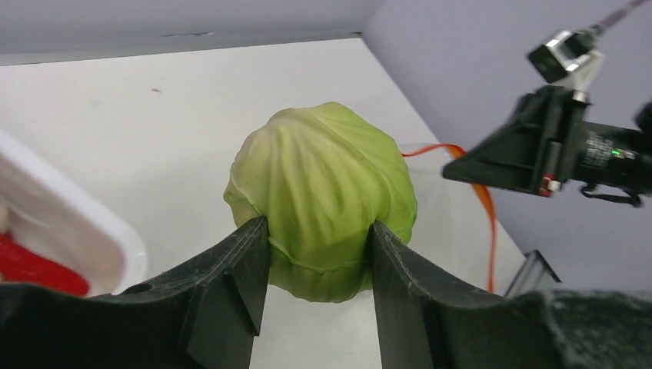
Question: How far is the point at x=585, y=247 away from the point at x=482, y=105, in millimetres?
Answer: Approximately 395 millimetres

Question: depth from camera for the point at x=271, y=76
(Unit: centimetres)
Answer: Approximately 64.8 centimetres

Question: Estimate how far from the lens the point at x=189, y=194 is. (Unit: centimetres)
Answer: Approximately 45.7 centimetres

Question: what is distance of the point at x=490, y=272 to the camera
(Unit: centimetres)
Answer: Approximately 70.0 centimetres

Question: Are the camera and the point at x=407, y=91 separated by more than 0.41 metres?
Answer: Yep

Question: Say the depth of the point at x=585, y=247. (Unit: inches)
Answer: Approximately 29.3 inches

